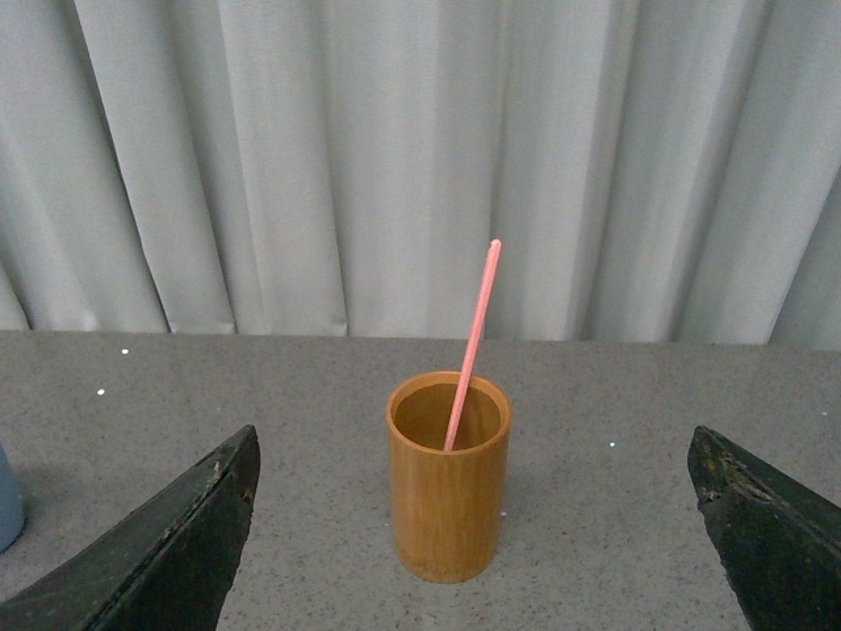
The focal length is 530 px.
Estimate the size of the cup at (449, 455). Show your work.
Physical span ≈ 14.7 cm
Edge pixels: (449, 372), (449, 581)
Span in the image = 581 - 372 = 209 px
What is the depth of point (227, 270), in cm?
63.0
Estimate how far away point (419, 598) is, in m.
0.362
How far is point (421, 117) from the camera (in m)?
0.517
